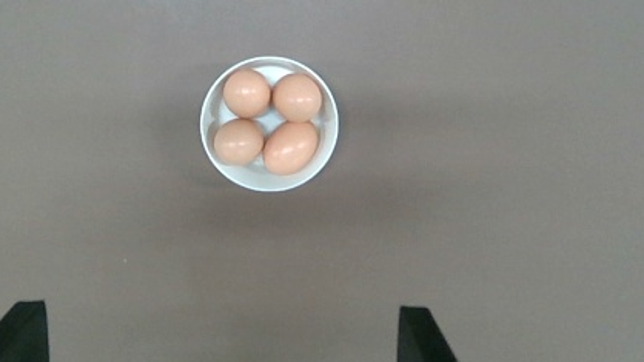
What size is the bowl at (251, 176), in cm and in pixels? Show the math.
Real span ~ 12.0 cm
Edges: (201, 124), (338, 124)
Apparent span = 338 - 201 = 137 px
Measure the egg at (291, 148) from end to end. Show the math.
Real span ~ 4.5 cm
Edges: (264, 148), (316, 148)
Apparent span = 316 - 264 = 52 px
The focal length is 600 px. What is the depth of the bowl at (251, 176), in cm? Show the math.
Depth = focal length * real span / apparent span = 600 * 12.0 / 137 = 52.6 cm
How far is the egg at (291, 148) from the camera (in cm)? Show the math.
Depth = focal length * real span / apparent span = 600 * 4.5 / 52 = 51.9 cm
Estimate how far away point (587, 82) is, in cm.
55.3
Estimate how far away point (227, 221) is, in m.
0.577
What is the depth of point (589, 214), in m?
0.574
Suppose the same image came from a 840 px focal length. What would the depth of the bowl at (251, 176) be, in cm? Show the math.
Depth = focal length * real span / apparent span = 840 * 12.0 / 137 = 73.6 cm
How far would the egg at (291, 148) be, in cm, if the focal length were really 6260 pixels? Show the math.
Depth = focal length * real span / apparent span = 6260 * 4.5 / 52 = 541.7 cm
